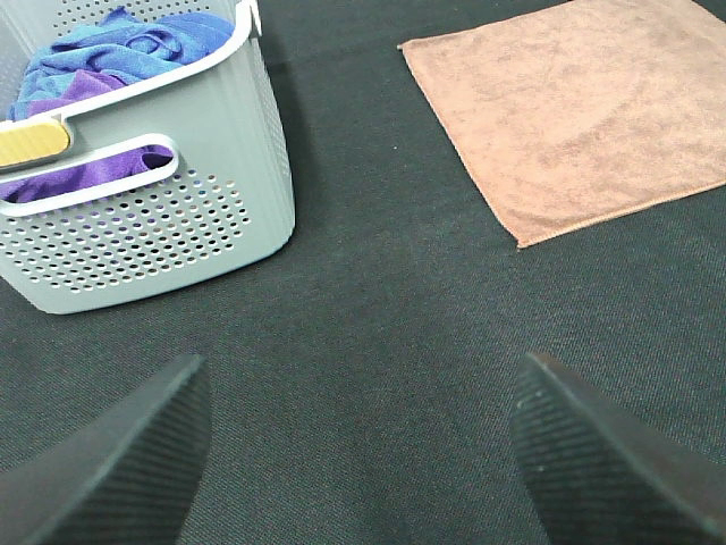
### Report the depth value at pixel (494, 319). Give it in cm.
~41.3 centimetres

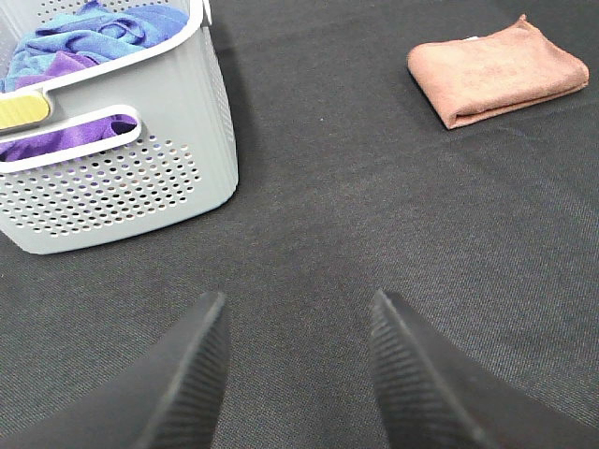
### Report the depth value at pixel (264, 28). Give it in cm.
~70.0 centimetres

